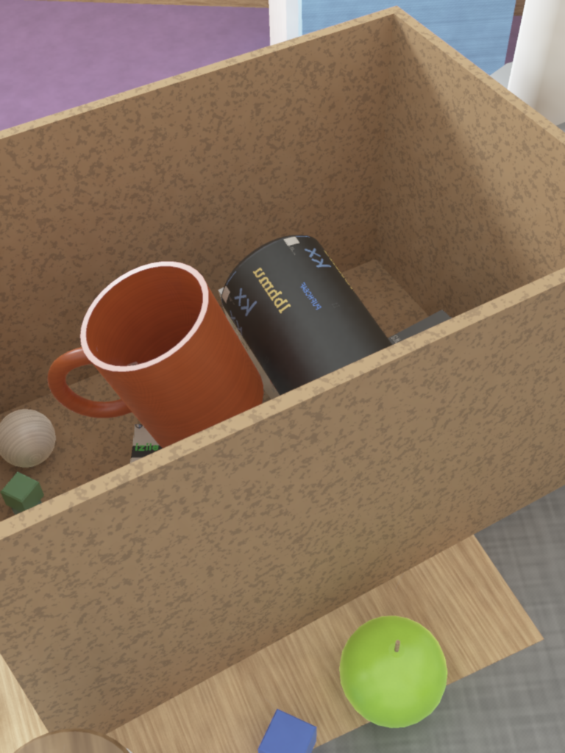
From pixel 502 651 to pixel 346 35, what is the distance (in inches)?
15.72

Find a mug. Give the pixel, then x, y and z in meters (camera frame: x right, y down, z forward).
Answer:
(174,379), at (-0.056, 0.002, 0.473)

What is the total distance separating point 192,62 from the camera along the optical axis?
258.9 cm

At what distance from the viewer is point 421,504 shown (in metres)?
0.526

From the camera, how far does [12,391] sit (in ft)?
2.165

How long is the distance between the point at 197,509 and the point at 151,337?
0.532 feet

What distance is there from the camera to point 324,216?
0.701 m

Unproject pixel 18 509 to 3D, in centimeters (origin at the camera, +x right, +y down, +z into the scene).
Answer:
(-17.5, 8.9, 60.8)

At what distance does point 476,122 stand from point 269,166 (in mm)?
147

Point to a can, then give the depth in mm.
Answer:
[299, 312], 535 mm

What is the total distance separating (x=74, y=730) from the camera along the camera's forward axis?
381 millimetres

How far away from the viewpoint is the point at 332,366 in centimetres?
52.0

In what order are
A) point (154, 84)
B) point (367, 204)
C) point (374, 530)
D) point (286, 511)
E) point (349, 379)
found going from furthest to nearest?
1. point (367, 204)
2. point (154, 84)
3. point (374, 530)
4. point (286, 511)
5. point (349, 379)

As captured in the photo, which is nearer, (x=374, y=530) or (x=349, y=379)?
(x=349, y=379)

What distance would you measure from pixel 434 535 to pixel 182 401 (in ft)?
0.618

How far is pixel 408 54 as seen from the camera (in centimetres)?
60.6

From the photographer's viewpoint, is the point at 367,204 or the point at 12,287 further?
the point at 367,204

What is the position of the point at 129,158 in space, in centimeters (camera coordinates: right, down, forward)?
(-9.6, -13.7, 57.5)

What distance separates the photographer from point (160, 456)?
0.376 m
